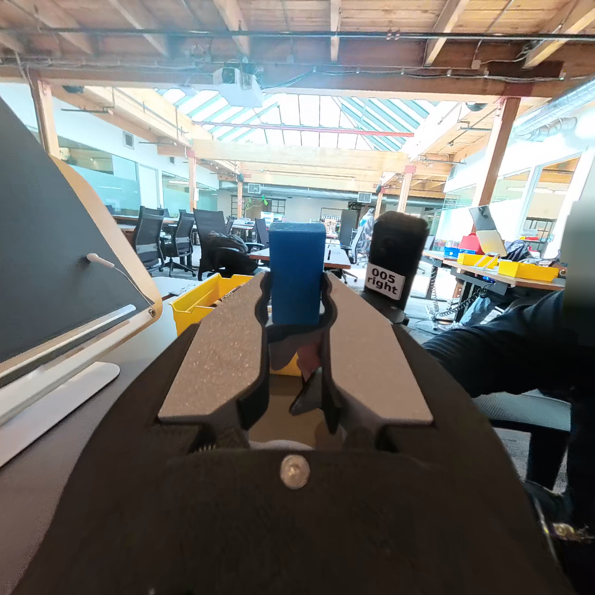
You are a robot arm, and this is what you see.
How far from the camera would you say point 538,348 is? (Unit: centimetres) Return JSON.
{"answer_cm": 34.9}
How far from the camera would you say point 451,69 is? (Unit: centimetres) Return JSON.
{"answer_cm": 334.6}
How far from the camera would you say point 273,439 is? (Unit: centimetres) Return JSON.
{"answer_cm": 25.9}
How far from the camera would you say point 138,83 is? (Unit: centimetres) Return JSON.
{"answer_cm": 399.2}
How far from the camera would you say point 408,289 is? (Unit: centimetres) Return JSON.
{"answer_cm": 23.4}
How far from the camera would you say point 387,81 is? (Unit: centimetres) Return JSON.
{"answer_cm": 353.7}
